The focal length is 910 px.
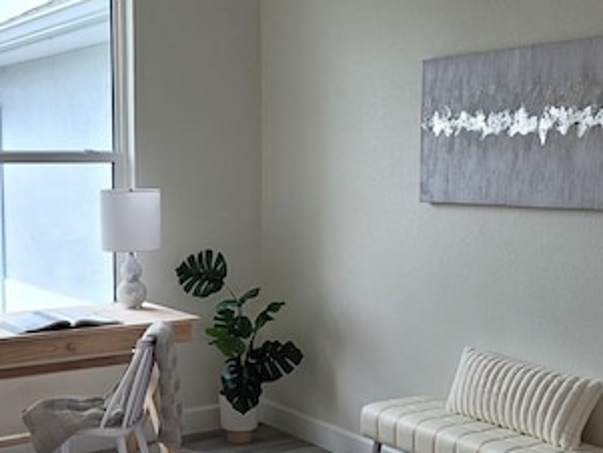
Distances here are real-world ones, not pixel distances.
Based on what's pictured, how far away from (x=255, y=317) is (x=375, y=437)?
1471mm

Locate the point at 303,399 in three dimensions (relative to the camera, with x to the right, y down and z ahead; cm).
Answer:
(1, 93, 486)

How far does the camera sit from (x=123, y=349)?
12.9ft

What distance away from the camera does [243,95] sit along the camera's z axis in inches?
197

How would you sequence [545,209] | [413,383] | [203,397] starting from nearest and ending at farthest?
[545,209]
[413,383]
[203,397]

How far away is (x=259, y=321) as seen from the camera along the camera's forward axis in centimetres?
467

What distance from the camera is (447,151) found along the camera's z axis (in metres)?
3.89

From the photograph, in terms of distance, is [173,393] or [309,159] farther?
[309,159]

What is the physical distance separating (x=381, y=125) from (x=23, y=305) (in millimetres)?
1946

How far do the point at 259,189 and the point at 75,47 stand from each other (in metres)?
1.26

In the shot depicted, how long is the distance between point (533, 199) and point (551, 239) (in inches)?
6.5

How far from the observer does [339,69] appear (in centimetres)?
453

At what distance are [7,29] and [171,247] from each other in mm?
1362

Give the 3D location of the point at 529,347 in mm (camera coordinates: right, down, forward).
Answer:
(885, 474, 3603)

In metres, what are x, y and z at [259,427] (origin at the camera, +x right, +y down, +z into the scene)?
(-0.24, 1.12, 5.04)

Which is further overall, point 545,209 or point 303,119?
point 303,119

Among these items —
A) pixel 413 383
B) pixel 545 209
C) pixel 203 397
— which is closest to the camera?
pixel 545 209

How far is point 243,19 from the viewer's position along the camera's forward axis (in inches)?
196

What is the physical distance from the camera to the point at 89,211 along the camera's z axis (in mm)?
4666

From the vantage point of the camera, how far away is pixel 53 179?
4.52 m

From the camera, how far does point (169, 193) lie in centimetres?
479

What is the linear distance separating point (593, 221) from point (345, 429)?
1.81 meters

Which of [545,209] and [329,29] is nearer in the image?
[545,209]
